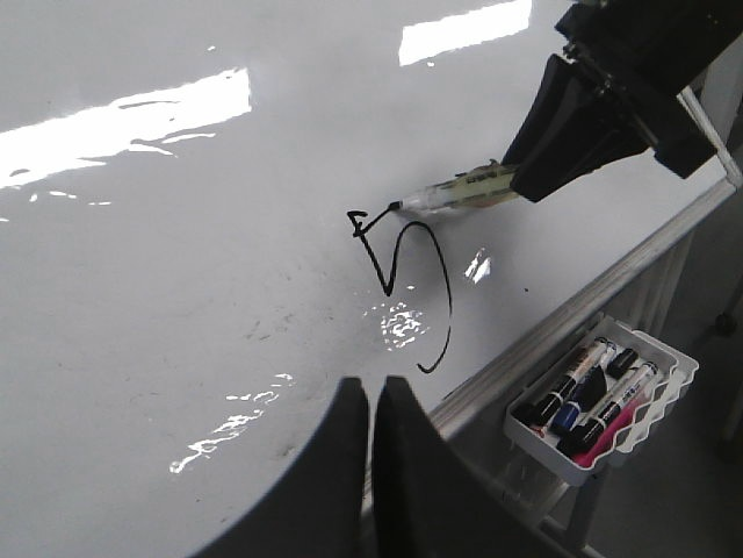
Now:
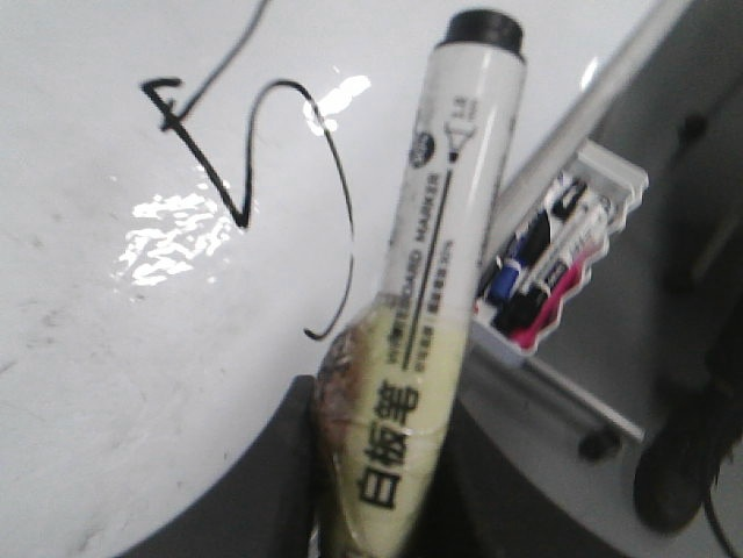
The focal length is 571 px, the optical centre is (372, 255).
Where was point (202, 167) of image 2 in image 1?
[370, 258]
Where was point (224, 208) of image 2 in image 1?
[379, 283]
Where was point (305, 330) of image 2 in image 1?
[418, 364]
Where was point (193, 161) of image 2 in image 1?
[366, 254]
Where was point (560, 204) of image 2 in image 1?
[613, 364]
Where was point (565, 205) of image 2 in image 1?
[618, 365]
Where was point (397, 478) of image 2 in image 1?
moved
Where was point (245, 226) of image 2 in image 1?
[389, 295]
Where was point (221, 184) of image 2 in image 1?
[379, 269]
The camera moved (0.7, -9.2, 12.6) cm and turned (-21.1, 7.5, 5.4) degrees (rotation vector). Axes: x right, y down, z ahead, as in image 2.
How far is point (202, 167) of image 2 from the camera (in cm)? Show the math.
Same point in image 1: (370, 258)
Lens distortion: small
With the camera's turn undone = (370, 258) rotated by (21.1, -7.5, -5.4) degrees = (281, 41)
Disparity in y = 41 − 167 = -126 px
Pixels from centre = 41 − 255 = -214 px
Depth = (focal length × move down − pixels from centre × move ahead) ÷ disparity = (571 × (-9.2) − (-214) × 12.6) ÷ (-126) = (-5253.2 − (-2696.4)) ÷ (-126) = -2556.8 ÷ (-126) = 20.3 cm
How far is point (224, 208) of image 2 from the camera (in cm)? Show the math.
Same point in image 1: (379, 283)
Lens distortion: small
With the camera's turn undone = (379, 283) rotated by (21.1, -7.5, -5.4) degrees = (294, 69)
Disparity in y = 69 − 208 = -139 px
Pixels from centre = 69 − 255 = -186 px
Depth = (focal length × move down − pixels from centre × move ahead) ÷ disparity = (571 × (-9.2) − (-186) × 12.6) ÷ (-139) = (-5253.2 − (-2343.6)) ÷ (-139) = -2909.6 ÷ (-139) = 20.9 cm
